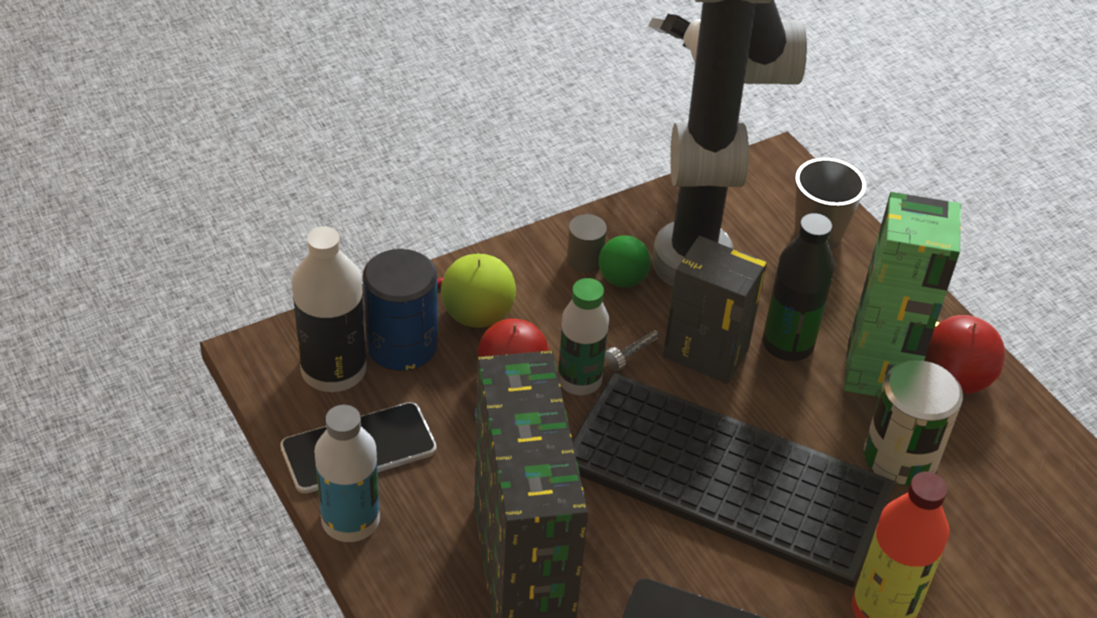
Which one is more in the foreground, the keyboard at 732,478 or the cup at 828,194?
The keyboard.
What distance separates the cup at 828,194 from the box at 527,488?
0.68 m.
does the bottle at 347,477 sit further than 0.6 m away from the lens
Yep.
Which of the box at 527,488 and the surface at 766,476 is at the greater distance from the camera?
The surface at 766,476.
